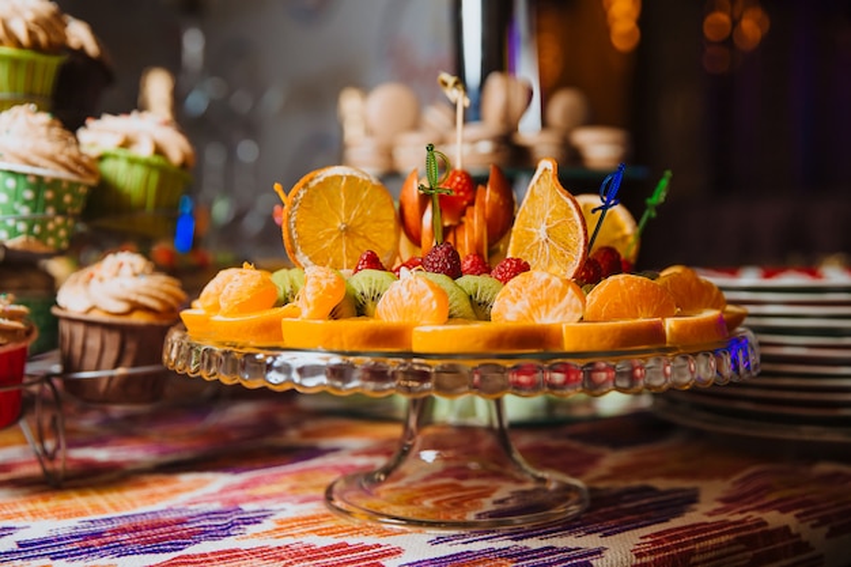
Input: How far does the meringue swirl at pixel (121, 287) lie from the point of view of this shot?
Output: roughly 33.1 inches
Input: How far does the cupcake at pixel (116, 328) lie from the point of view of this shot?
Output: roughly 33.1 inches
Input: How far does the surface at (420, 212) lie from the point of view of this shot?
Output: roughly 31.2 inches
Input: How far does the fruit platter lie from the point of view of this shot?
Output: roughly 26.5 inches
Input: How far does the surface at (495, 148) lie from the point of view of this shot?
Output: roughly 43.4 inches
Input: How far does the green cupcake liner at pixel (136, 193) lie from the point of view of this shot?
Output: roughly 35.4 inches
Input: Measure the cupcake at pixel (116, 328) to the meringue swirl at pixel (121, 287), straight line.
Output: roughly 0.9 inches
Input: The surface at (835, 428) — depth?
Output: roughly 34.2 inches
